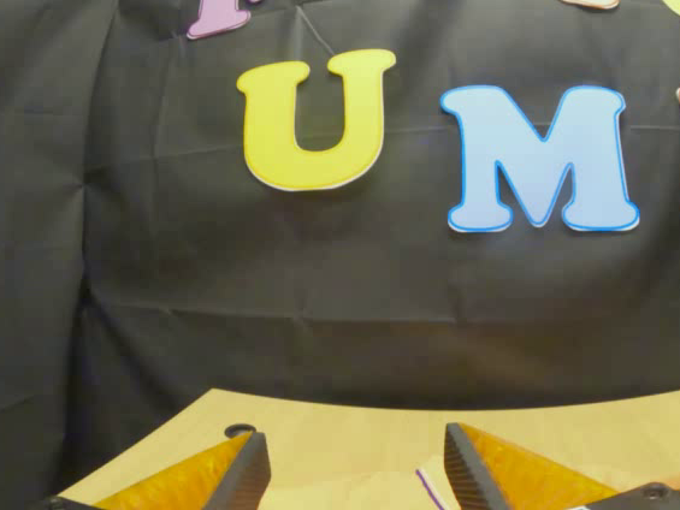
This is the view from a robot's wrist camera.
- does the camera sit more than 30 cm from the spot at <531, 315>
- Yes.
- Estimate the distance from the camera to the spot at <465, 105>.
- Approximately 69.4 cm.
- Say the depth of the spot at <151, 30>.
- Approximately 88.1 cm.
